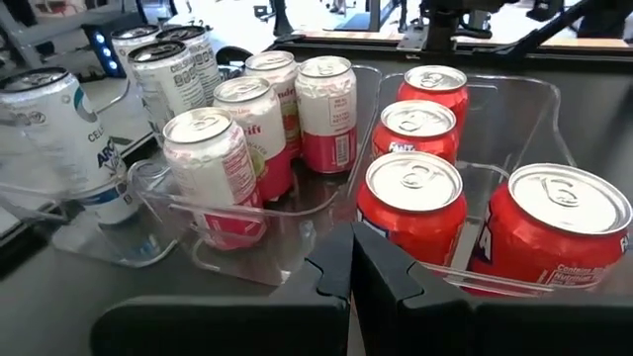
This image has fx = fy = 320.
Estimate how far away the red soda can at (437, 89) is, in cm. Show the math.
Actual size ≈ 6.8 cm
Edge pixels: (407, 72), (467, 107)
Apparent size = √((467 − 407)² + (107 − 72)²) = 69 px
Distance from the camera = focal length × actual size ÷ apparent size = 320 × 6.8 ÷ 69 = 31.5 cm
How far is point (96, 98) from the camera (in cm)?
271.9
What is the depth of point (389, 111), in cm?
27.7
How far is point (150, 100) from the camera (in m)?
0.317
